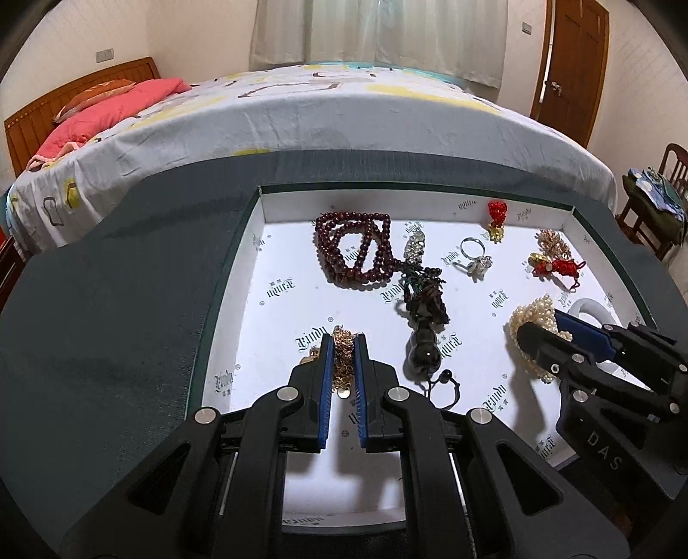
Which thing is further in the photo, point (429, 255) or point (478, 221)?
point (478, 221)

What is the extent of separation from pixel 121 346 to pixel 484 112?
21.16 inches

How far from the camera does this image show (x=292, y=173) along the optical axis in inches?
11.90

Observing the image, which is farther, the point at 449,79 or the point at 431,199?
the point at 449,79

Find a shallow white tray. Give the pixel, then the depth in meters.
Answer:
[413,199], 0.202 meters

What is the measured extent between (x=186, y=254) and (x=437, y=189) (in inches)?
8.24

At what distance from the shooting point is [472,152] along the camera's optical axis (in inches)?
14.32

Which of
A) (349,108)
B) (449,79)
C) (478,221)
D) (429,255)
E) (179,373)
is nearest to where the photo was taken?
(179,373)

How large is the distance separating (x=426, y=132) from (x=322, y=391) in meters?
0.404

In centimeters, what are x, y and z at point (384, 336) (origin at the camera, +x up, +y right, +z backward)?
(-3.2, 2.2, -14.2)

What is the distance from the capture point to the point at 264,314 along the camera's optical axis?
151 millimetres

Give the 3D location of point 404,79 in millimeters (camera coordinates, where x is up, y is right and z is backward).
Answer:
(662, 200, -686)

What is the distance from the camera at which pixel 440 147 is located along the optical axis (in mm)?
364

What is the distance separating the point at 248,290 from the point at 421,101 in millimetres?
377

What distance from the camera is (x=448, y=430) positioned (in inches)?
2.51

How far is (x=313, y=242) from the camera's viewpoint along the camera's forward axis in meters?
0.193

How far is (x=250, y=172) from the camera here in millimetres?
309

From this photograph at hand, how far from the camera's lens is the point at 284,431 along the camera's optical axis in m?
0.064
